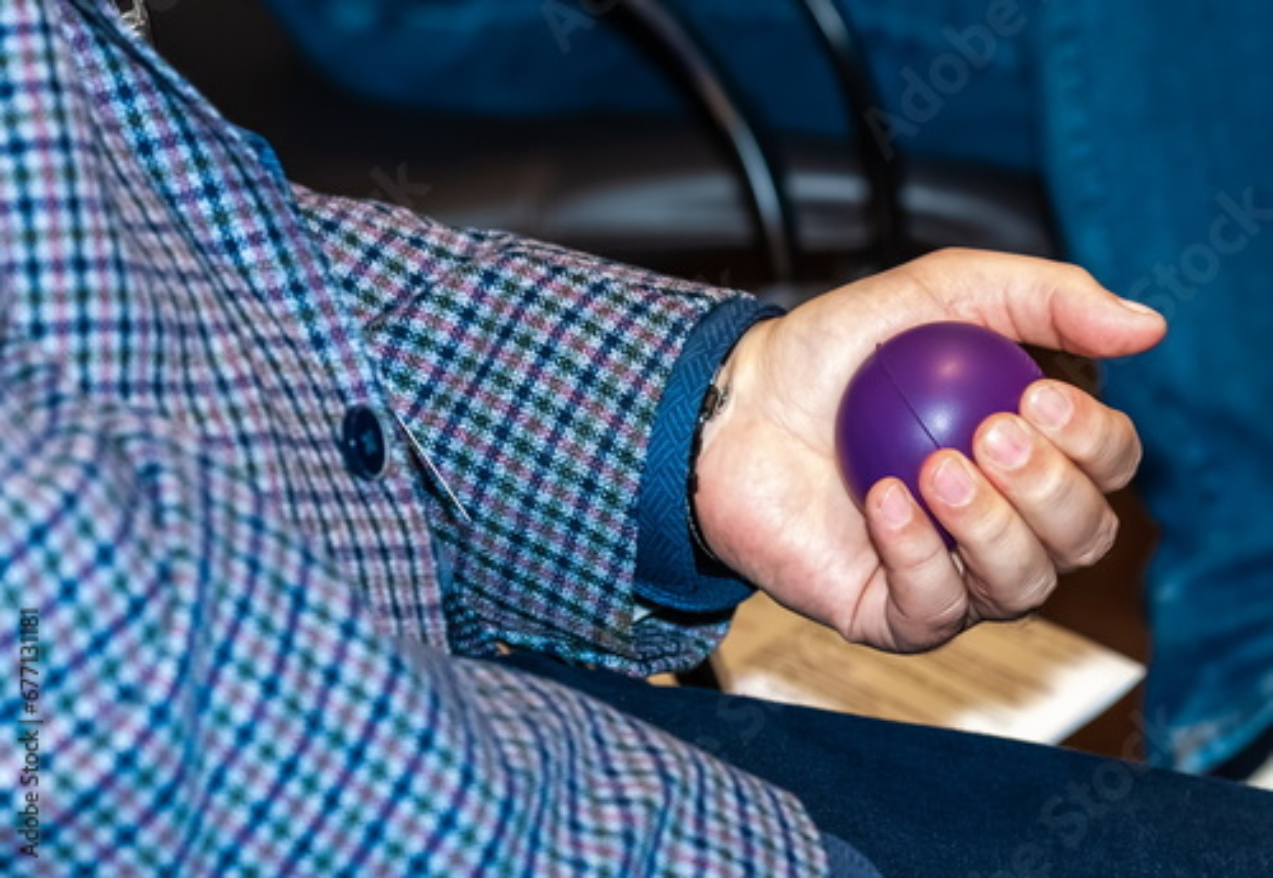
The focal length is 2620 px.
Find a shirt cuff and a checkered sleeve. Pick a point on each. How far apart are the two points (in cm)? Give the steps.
Shirt cuff: at (673, 472), depth ≈ 80.8 cm
Checkered sleeve: at (528, 421), depth ≈ 80.3 cm
Offset in the image plane ≈ 4.7 cm
Depth offset = 80.8 - 80.3 = 0.5 cm
Total distance = sqrt(offset in the image plane^2 + depth offset^2) = sqrt(4.7^2 + 0.5^2) = 4.7 cm
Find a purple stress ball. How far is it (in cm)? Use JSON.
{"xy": [925, 400], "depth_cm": 80.1}
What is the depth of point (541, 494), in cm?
80.0
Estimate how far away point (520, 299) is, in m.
0.813
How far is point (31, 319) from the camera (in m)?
0.628
